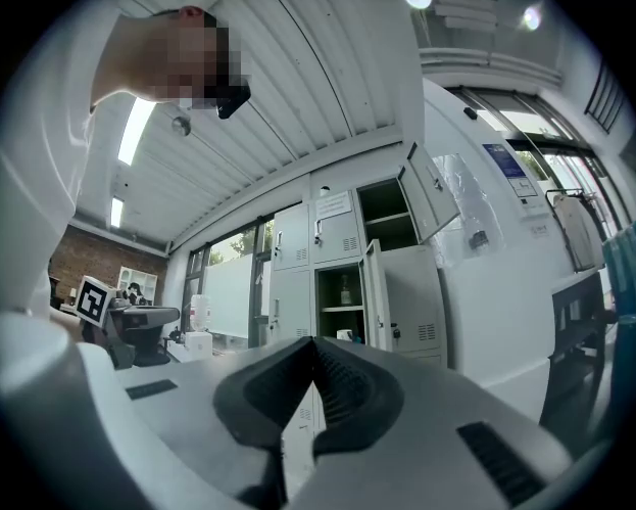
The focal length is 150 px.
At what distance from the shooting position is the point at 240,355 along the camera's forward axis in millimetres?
68

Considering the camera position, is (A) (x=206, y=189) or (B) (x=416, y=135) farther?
(A) (x=206, y=189)

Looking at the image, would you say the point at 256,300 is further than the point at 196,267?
No

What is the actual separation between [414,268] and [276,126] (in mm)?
1818

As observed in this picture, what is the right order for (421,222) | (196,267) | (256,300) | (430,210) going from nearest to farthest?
1. (430,210)
2. (421,222)
3. (256,300)
4. (196,267)

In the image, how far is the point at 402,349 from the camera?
54.5 cm

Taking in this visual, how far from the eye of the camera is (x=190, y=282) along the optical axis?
118.55 inches

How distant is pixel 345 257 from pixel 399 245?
16.61 inches

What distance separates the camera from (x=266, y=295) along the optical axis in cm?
189.5

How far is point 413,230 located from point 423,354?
689 mm

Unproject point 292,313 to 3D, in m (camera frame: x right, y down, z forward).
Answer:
(-0.140, 0.320, 0.810)

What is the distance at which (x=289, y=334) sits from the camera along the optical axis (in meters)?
0.78

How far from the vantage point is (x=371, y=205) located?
99.8cm

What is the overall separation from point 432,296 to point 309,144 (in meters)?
1.90

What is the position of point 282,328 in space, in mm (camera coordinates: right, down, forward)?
(-201, 415, 809)

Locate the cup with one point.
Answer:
(343, 336)

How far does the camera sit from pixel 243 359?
0.06m

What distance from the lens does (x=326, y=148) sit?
1.63 metres
